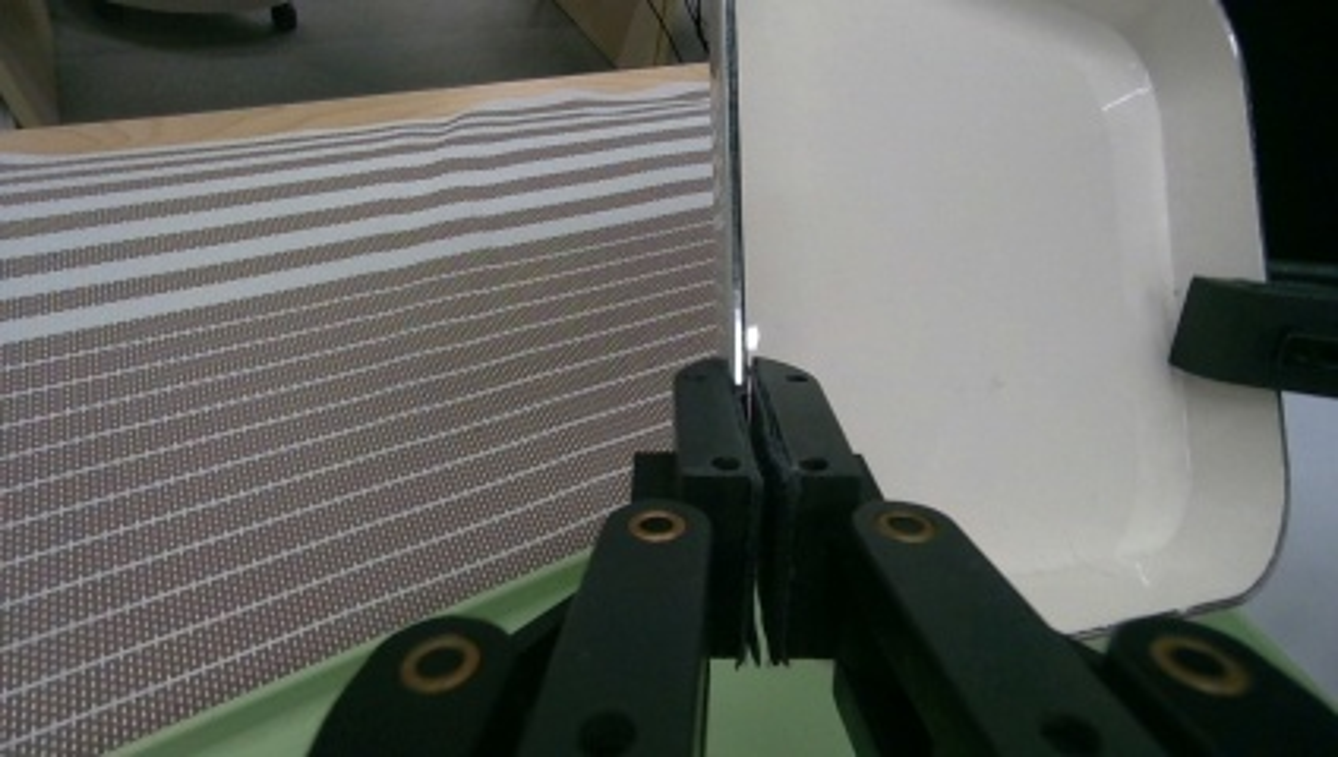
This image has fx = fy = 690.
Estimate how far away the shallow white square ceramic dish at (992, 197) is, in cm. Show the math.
Real span ≈ 12.8 cm
Edges: (761, 331), (1259, 277)
Span in the image = √((1259 - 761)² + (331 - 277)²) = 501 px
Distance from the camera = focal length · real span / span in the image = 690 · 12.8 / 501 = 17.6 cm
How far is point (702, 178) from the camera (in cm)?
36.9
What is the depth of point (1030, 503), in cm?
17.2
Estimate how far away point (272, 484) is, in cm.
21.5
